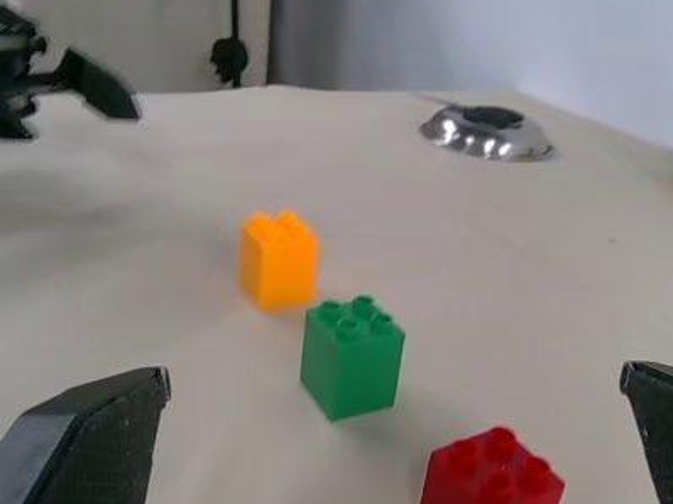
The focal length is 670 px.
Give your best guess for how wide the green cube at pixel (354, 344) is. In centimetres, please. My estimate is 4.2 centimetres.
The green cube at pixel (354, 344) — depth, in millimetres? I'd say 265 millimetres.
